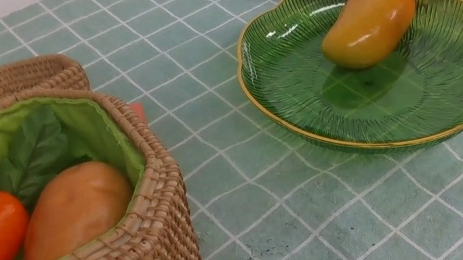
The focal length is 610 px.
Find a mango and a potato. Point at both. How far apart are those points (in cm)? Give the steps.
Mango: pixel (367, 32), depth ≈ 53.3 cm
Potato: pixel (83, 201), depth ≈ 35.7 cm
Offset in the image plane ≈ 23.1 cm
Depth offset = 53.3 − 35.7 = 17.6 cm
Straight-line distance = √(offset in the image plane² + depth offset²) = √(23.1² + 17.6²) = 29.0 cm
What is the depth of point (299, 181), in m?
0.47
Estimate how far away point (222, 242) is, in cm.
43.3
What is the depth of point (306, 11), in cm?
59.5
